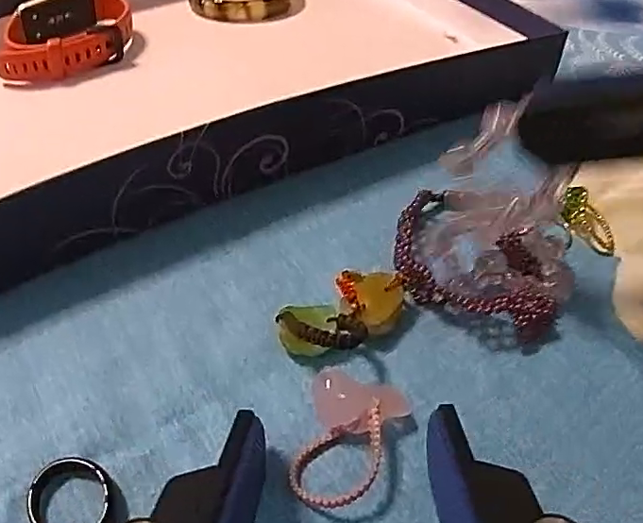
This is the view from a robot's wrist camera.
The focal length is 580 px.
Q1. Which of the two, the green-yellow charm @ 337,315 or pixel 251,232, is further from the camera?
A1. pixel 251,232

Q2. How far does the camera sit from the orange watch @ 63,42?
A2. about 22.9 cm

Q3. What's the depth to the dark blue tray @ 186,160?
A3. about 16.6 cm

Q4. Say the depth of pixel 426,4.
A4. about 30.2 cm

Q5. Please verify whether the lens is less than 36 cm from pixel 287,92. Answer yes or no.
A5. yes

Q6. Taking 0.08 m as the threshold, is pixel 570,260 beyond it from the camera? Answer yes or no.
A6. yes

